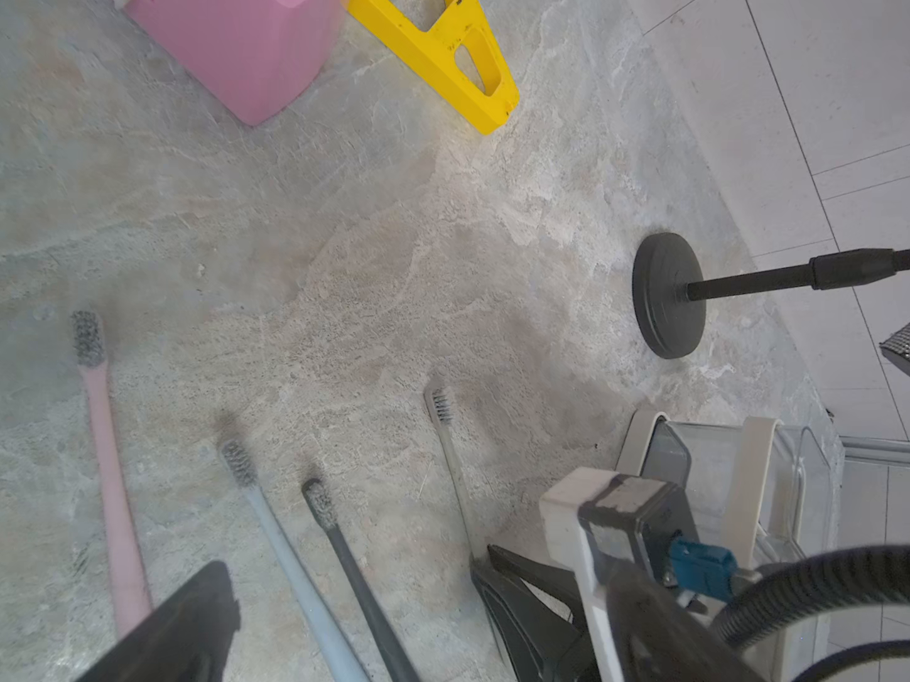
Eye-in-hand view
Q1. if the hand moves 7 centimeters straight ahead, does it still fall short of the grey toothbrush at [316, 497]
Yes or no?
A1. yes

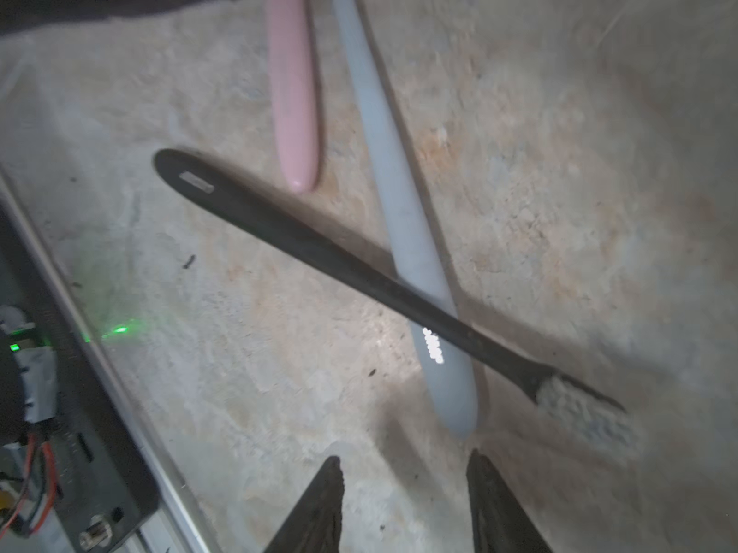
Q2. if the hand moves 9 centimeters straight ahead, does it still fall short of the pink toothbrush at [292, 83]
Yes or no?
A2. no

